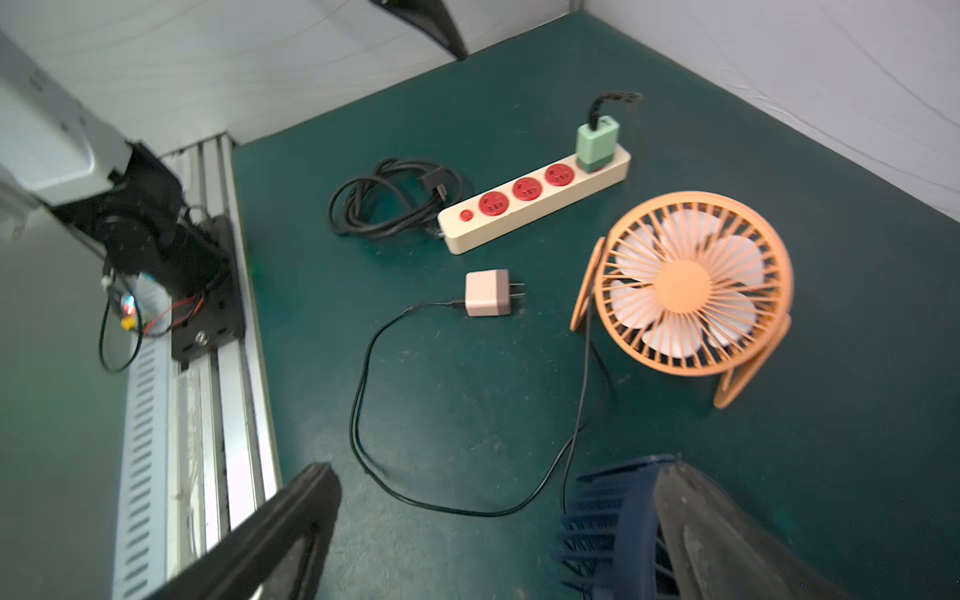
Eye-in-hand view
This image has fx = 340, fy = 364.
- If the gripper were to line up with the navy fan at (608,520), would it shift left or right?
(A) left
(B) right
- (B)
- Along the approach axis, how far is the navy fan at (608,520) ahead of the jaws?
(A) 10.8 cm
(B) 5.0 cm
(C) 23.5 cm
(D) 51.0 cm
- (B)
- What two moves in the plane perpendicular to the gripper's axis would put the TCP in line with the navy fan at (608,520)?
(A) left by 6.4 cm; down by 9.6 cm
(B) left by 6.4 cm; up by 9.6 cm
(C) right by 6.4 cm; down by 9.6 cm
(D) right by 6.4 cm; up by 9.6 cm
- (C)
